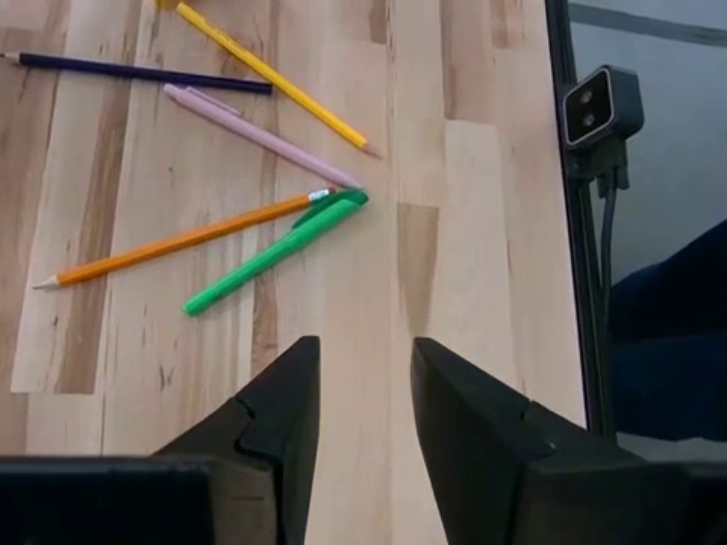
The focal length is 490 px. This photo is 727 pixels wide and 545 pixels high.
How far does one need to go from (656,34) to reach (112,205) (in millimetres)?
1956

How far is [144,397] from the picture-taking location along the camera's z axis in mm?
280

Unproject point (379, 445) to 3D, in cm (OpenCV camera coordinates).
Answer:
(1.0, 11.0, 31.1)

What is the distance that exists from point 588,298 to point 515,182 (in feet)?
0.332

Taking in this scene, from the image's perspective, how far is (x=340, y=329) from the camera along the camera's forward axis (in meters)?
0.320

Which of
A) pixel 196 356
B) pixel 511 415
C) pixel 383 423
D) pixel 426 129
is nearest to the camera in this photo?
pixel 511 415

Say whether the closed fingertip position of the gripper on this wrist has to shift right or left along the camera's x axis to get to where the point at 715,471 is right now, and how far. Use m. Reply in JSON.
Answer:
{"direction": "right", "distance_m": 0.024}

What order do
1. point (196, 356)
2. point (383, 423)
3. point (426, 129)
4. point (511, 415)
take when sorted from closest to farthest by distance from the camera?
1. point (511, 415)
2. point (196, 356)
3. point (383, 423)
4. point (426, 129)

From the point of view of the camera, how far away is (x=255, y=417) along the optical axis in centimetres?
6.7

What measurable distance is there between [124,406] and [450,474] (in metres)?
0.250

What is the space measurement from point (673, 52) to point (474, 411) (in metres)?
2.062

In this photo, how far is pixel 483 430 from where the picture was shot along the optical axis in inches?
2.81

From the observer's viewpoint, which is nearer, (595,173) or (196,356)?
(196,356)

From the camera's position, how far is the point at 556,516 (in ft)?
0.182

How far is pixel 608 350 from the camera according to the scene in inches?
14.44

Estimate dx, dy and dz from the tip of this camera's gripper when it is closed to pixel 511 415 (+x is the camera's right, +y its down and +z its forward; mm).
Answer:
(19, 1, -37)

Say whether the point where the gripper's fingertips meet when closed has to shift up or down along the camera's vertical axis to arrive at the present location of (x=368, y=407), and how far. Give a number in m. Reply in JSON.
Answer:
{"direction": "down", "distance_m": 0.067}

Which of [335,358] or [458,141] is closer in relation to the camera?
[335,358]

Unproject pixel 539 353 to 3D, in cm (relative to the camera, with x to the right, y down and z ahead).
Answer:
(12.4, 5.7, 35.5)

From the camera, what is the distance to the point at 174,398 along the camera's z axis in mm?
285

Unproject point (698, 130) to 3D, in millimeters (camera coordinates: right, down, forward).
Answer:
(1078, -457, 1650)

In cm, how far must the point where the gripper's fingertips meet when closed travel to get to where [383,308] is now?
22.2

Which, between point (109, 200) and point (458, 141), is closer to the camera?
point (109, 200)

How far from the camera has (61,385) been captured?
269mm

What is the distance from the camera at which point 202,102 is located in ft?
1.059

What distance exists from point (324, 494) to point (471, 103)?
30.0 centimetres

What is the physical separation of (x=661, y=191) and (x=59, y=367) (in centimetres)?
170.3
